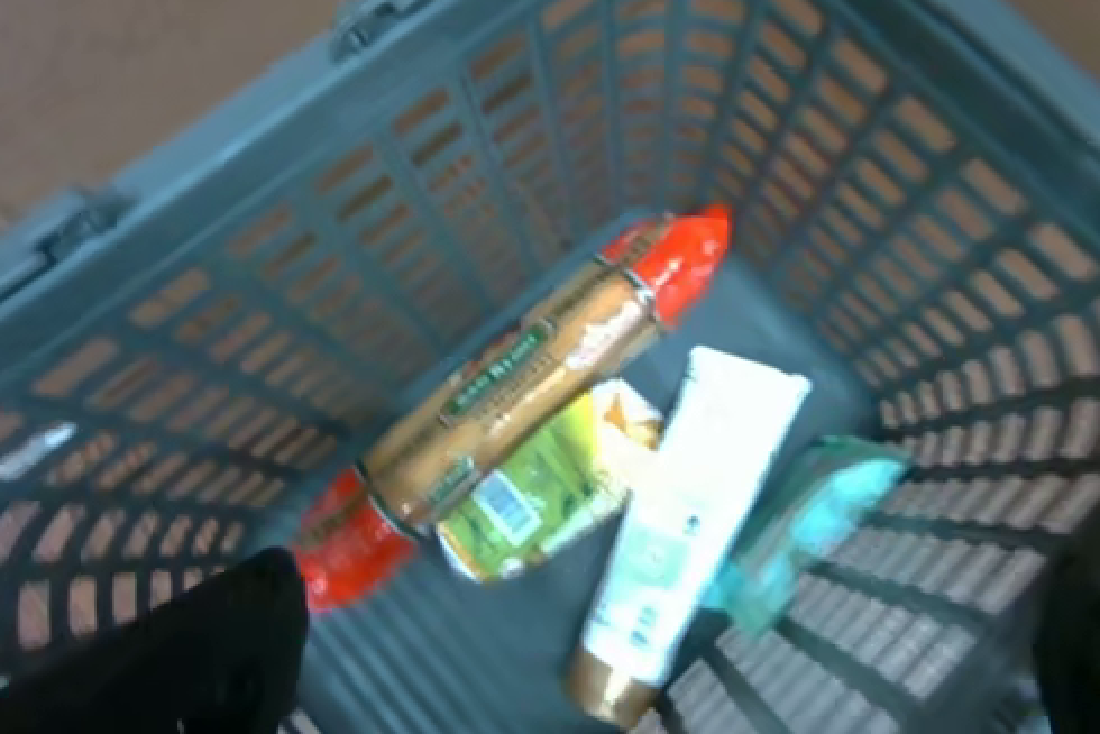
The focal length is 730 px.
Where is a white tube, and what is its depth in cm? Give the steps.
Position in the image: (690, 499)
Endpoints: (626, 511), (723, 558)
Apparent size = √((723 - 626)² + (558 - 511)²) = 108 px
Real size ≈ 5.9 cm
Depth = focal length · real size / apparent size = 730 · 5.9 / 108 = 39.9 cm
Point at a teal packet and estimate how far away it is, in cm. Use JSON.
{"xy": [818, 506], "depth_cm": 38.4}
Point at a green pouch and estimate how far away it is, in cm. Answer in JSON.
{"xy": [526, 488], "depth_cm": 39.1}
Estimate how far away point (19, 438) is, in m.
0.249
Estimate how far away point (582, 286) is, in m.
0.424
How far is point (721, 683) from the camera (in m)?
0.361
